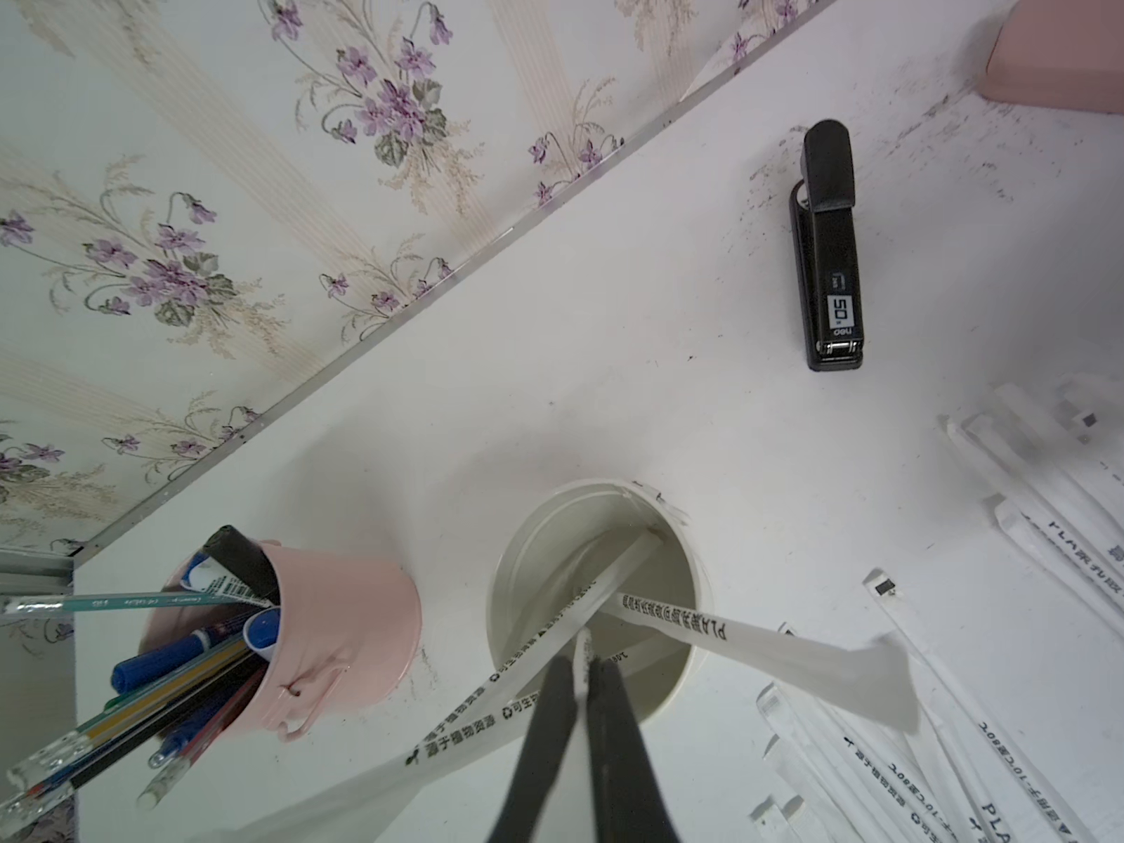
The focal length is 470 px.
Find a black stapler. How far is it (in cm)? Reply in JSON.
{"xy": [829, 248], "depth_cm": 29.7}
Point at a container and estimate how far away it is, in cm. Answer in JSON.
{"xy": [515, 556], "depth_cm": 22.1}
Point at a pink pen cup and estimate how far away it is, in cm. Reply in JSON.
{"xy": [355, 627], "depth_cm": 27.5}
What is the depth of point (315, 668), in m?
0.25
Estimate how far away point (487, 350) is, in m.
0.40
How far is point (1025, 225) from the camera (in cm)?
31.3
